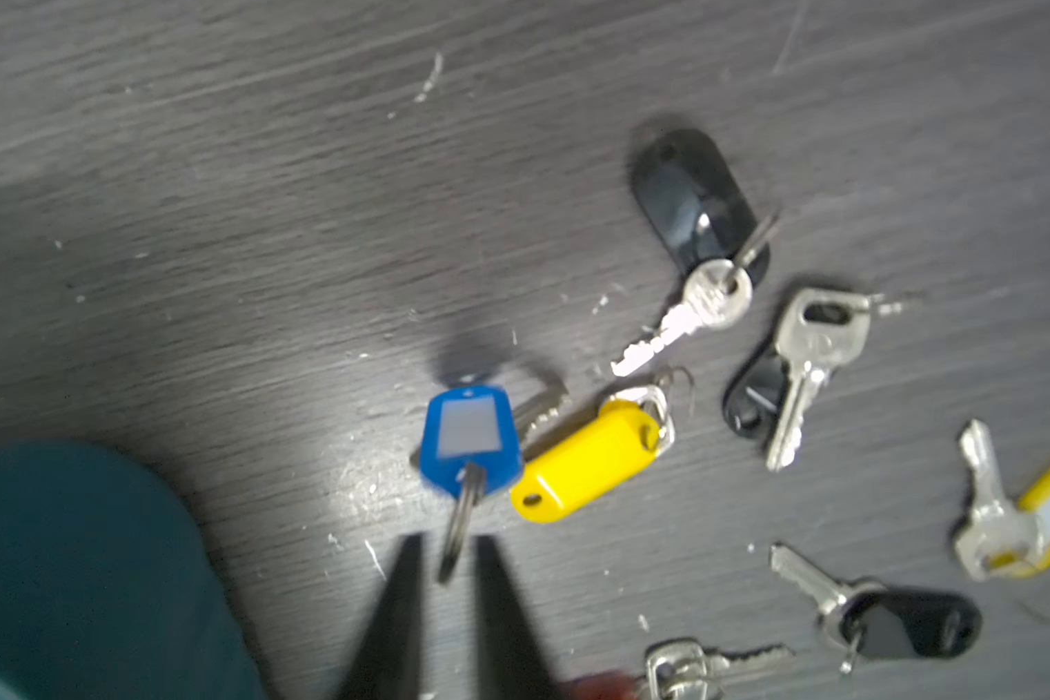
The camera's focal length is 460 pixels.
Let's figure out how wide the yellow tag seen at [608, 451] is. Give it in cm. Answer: 1.9 cm.
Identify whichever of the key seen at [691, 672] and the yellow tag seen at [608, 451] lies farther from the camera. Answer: The key.
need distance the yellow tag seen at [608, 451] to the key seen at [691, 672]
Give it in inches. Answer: 3.7 in.
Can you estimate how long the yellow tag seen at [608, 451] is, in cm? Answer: 4.7 cm.
